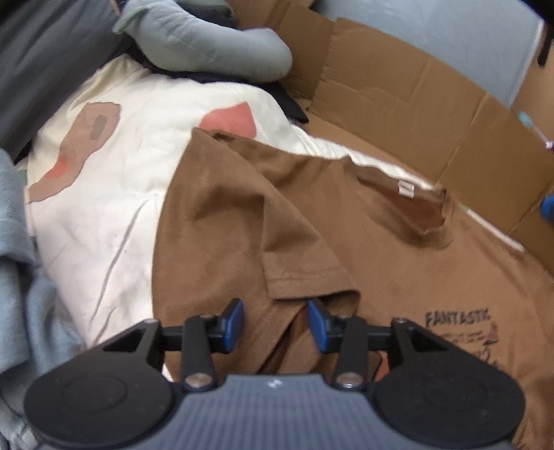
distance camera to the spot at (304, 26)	30.0 centimeters
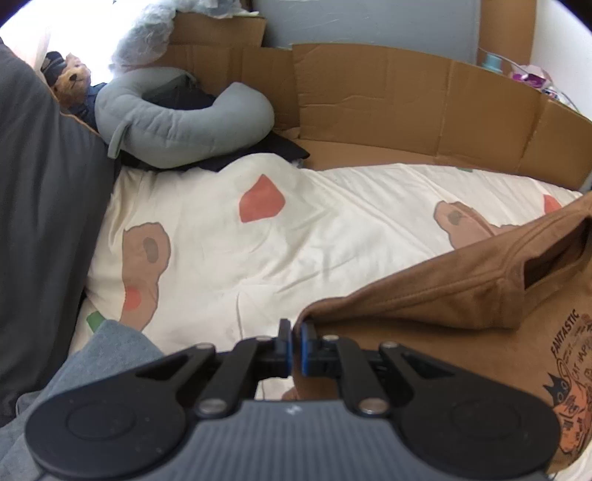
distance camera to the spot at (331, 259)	31.7 centimeters
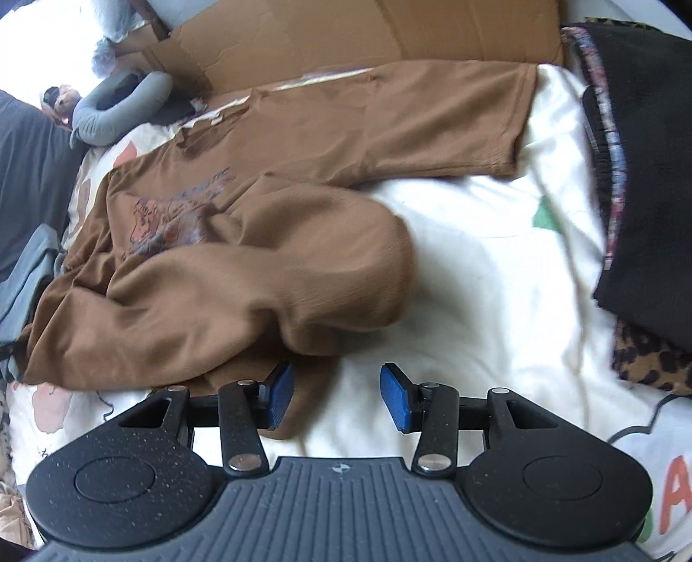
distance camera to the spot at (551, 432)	6.1 centimeters
